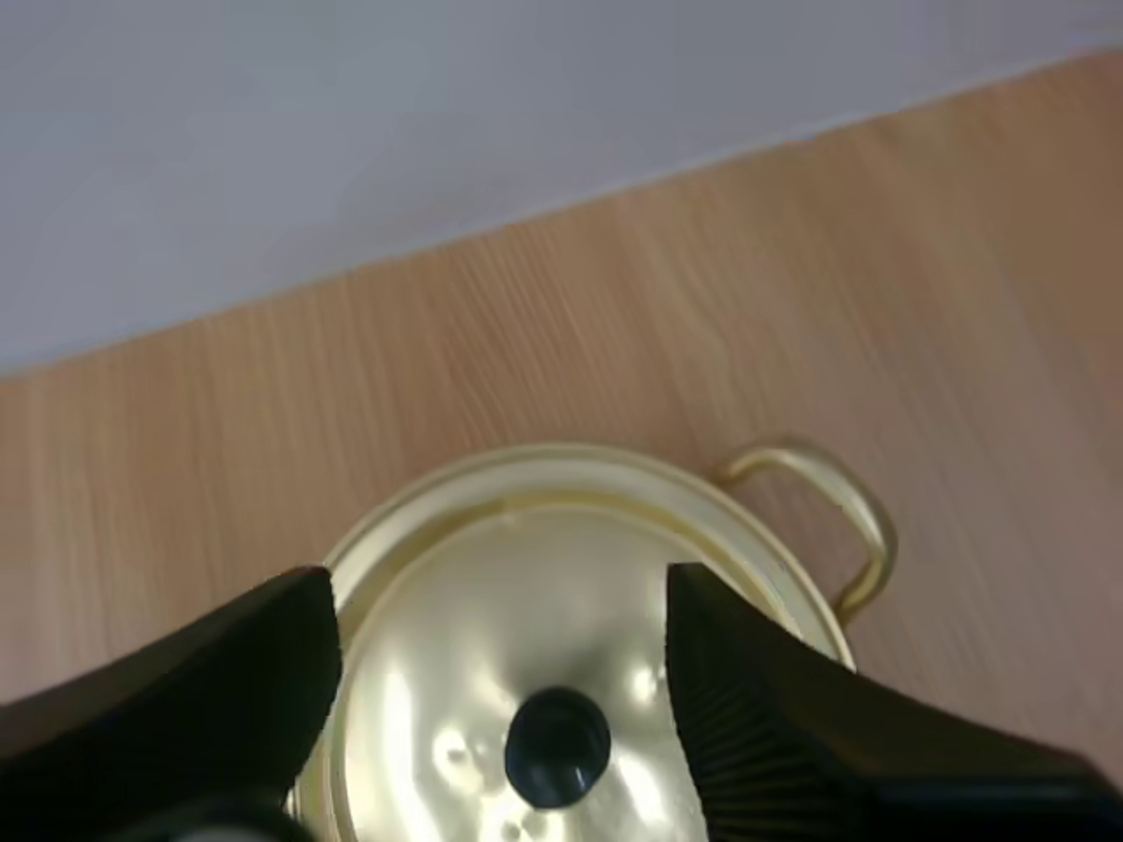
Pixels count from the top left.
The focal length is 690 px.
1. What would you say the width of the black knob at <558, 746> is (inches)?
1.1 in
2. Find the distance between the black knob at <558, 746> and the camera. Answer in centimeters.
16.0 cm
